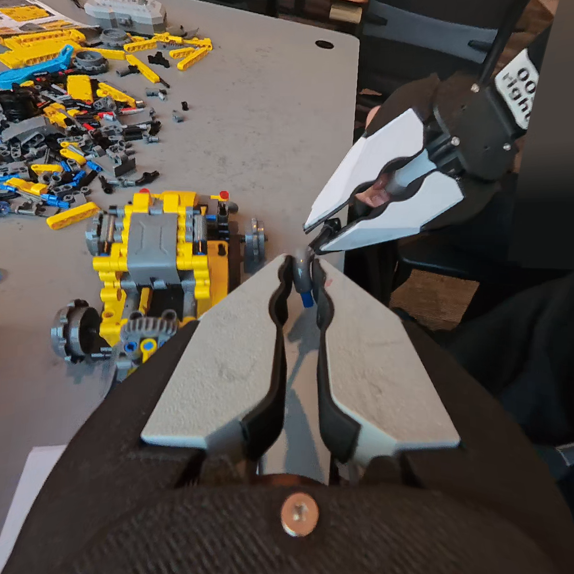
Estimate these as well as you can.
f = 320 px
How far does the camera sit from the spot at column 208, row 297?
The depth of the spot at column 208, row 297 is 201 millimeters.
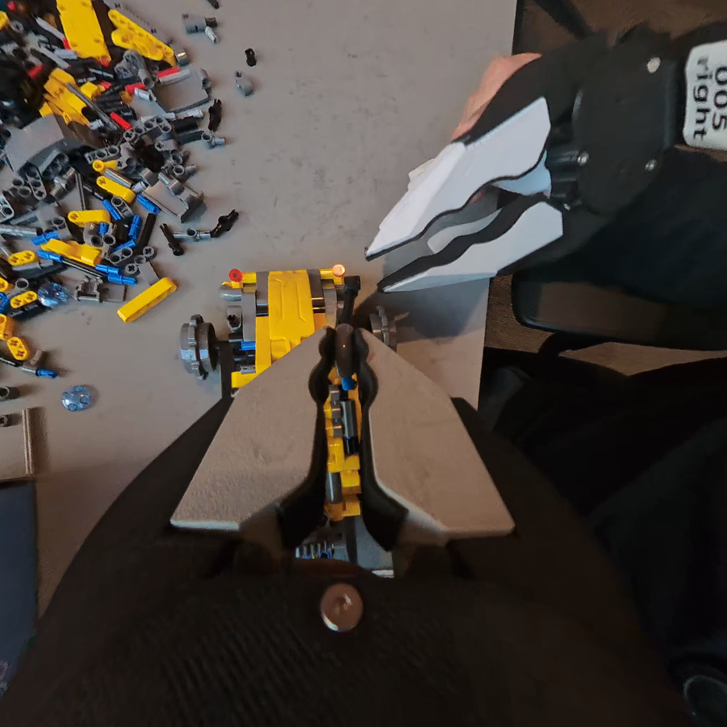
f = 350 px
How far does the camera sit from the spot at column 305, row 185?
The depth of the spot at column 305, row 185 is 259 millimeters.
